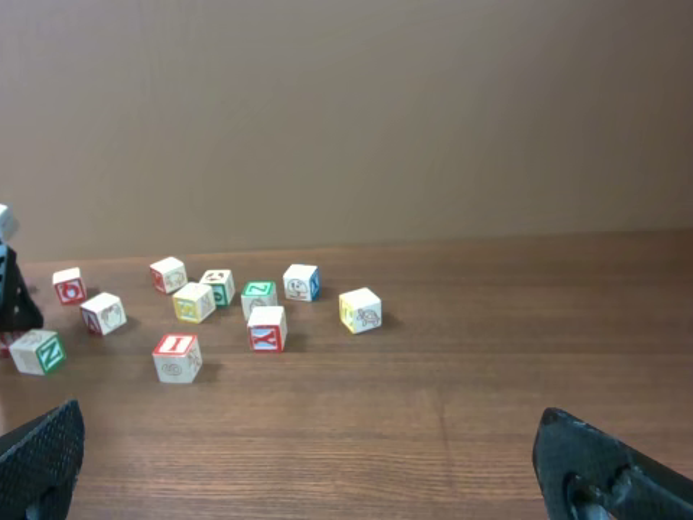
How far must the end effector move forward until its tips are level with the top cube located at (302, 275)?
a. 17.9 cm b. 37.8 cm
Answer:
b
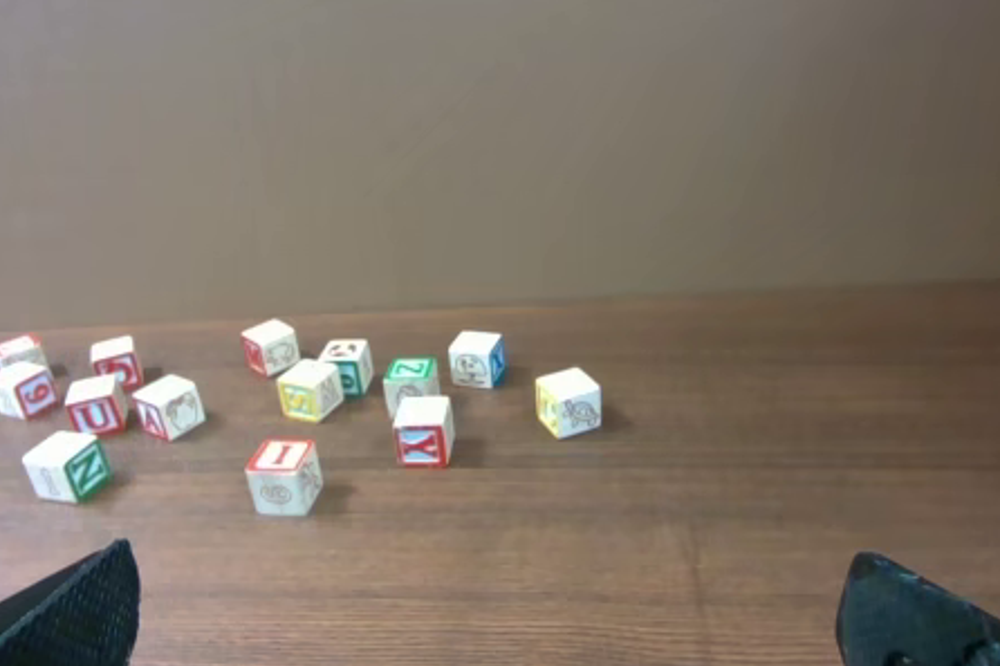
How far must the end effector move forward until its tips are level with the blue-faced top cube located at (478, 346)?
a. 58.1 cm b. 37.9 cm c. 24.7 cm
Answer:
b
